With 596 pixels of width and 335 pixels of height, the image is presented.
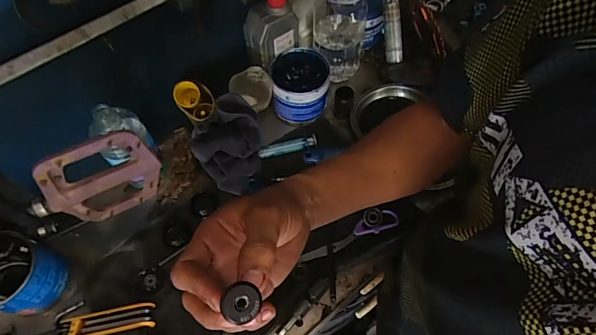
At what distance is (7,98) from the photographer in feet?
1.68

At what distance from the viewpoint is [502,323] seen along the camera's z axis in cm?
26.7

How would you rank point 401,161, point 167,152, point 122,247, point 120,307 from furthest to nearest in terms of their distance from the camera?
point 167,152 > point 122,247 > point 120,307 > point 401,161

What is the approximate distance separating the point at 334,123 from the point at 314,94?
0.302 ft

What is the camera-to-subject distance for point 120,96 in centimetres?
62.0

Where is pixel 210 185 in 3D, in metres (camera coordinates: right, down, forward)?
(-0.149, 0.032, 0.644)

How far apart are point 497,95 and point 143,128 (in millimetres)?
488

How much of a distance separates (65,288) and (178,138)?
299mm

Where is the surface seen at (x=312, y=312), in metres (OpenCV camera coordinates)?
(0.020, 0.204, 0.527)

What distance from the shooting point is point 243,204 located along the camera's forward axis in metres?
0.30

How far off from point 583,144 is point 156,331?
53.4 cm

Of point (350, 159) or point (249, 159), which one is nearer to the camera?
point (350, 159)

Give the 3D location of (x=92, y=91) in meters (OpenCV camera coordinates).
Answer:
(-0.316, -0.117, 0.585)

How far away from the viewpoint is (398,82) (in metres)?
0.70

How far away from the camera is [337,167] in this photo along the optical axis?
379 millimetres

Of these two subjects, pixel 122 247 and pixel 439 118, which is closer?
pixel 439 118

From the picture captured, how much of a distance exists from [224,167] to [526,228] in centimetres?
45.4

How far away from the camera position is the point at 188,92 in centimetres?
64.6

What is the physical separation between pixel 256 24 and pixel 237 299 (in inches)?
19.51

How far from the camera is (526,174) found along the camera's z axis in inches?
9.54

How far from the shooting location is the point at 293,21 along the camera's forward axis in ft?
2.09

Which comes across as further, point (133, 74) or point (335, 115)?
point (335, 115)

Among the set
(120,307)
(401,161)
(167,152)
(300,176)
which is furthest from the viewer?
(167,152)
